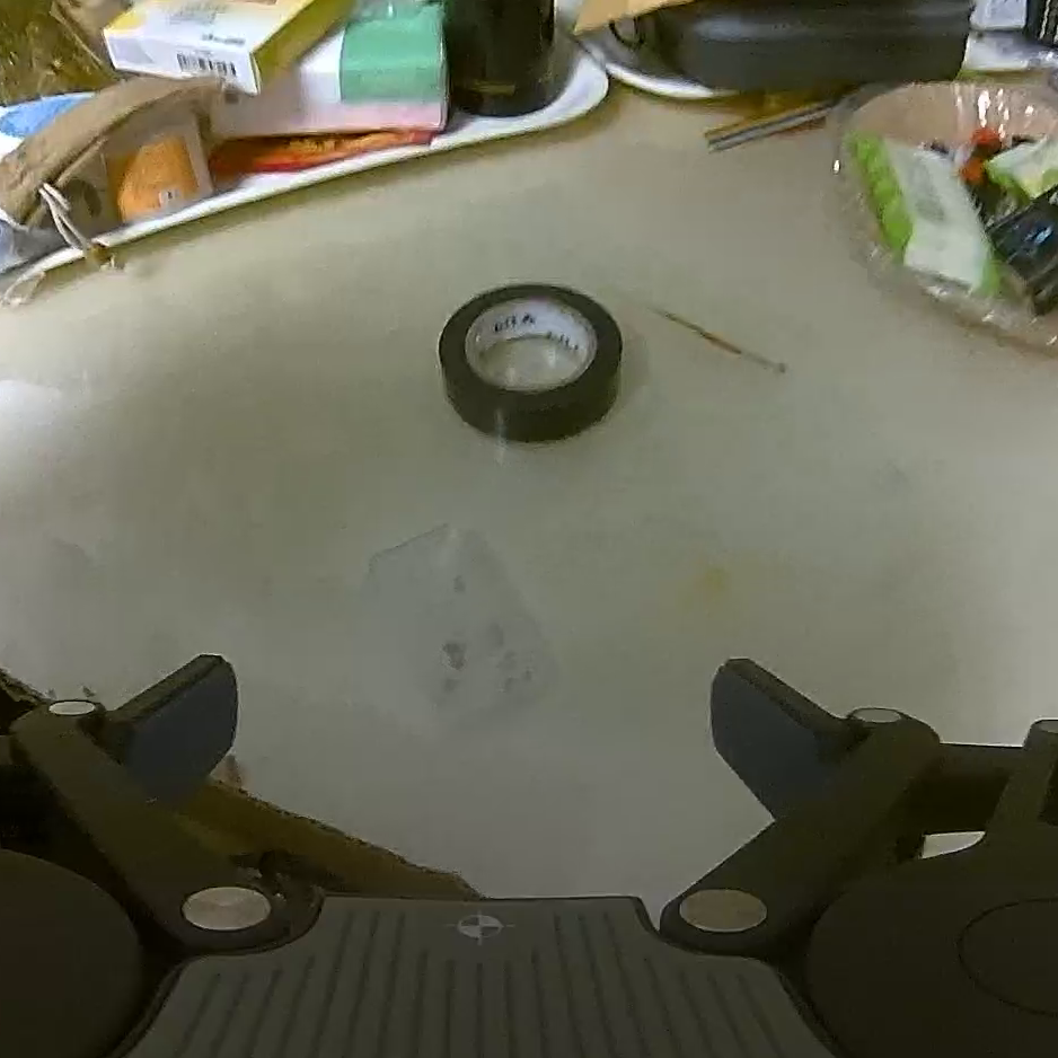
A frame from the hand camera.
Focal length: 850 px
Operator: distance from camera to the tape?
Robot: 34.9 centimeters
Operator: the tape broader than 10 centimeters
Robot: nope
